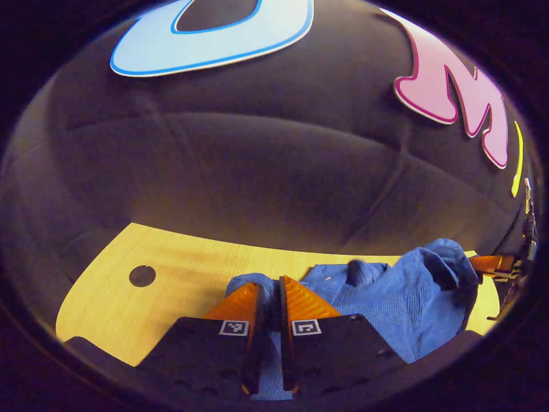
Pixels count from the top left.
The distance from the camera to the spot at (166, 178) is 7.4 inches.
The direct distance between the spot at (271, 76) and the spot at (204, 111) works out to 2.7 inches.
A straight line from the spot at (293, 311) to the spot at (321, 137) would be 6.2 inches long.
Going straight from the spot at (179, 139) to the spot at (166, 178) covers 2.3 inches.
The spot at (293, 311) is at a depth of 3.2 inches.
Of the spot at (204, 111) and the spot at (271, 76), the one in front from the camera's view is the spot at (271, 76).
The spot at (179, 139) lies at roughly 6.2 inches from the camera.
From the viewpoint of this photo, the spot at (140, 152) is 6.4 inches away.
